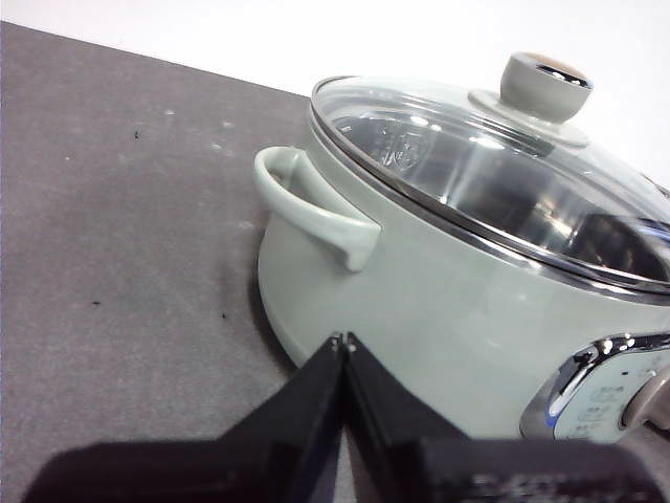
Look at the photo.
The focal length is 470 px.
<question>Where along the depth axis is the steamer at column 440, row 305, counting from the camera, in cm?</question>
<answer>about 19.6 centimeters</answer>
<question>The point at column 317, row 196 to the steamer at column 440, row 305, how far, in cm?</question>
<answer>about 7.6 centimeters</answer>
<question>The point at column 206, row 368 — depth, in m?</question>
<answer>about 0.267 meters</answer>
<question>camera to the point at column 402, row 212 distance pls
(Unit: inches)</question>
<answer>about 7.6 inches</answer>
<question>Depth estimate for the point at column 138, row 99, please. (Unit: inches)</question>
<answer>about 21.4 inches</answer>
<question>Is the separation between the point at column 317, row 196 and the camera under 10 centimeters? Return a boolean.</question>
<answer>false</answer>
